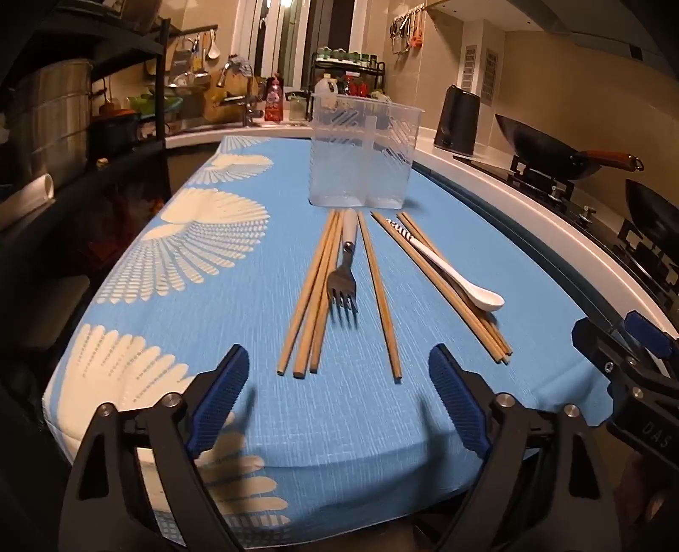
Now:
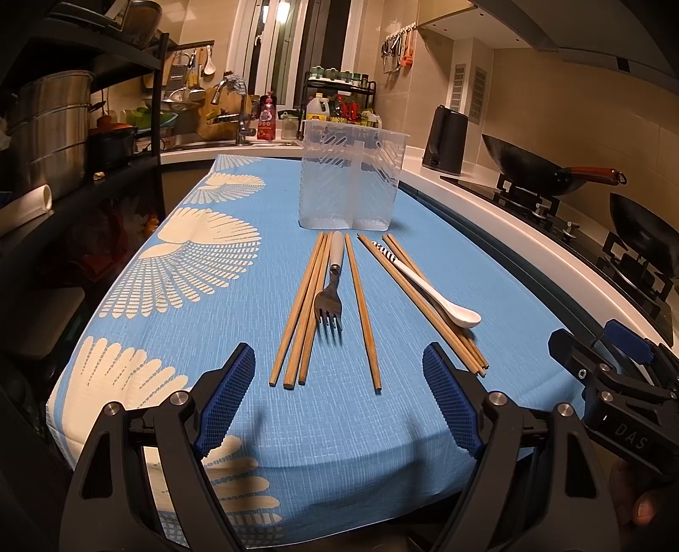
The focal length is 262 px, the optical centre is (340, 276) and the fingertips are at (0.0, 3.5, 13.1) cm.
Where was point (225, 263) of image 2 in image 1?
[231, 242]
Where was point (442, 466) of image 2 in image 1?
[461, 463]
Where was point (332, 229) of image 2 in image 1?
[344, 207]
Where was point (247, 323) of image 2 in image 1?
[253, 305]
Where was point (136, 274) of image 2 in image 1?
[137, 257]
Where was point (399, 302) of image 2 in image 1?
[418, 283]
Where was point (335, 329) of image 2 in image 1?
[349, 311]
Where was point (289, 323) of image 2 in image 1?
[299, 304]
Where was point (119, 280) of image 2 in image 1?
[119, 264]
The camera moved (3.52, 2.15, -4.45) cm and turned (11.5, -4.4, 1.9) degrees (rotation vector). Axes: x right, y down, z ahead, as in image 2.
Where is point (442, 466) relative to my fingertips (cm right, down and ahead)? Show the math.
Match in image 1: (461, 463)
Lens distortion: too large to triangulate
Depth ≈ 11.7 cm
Right of the camera ≈ 6.1 cm
Down from the camera ≈ 11.4 cm
Offset = (right, down, depth) − fingertips = (6.1, 11.4, 11.7) − (0.0, 3.5, 13.1) = (6.1, 7.9, -1.4) cm
Is that point where the fingertips would close? no
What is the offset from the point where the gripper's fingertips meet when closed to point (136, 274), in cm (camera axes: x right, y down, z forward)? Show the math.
Match in image 1: (137, 257)
Lens distortion: too large to triangulate
Depth ≈ 21.1 cm
Right of the camera ≈ -21.2 cm
Down from the camera ≈ -0.2 cm
Offset = (right, down, depth) − fingertips = (-21.2, -0.2, 21.1) − (0.0, 3.5, 13.1) = (-21.2, -3.7, 8.0) cm
Is that point where the fingertips would close? no
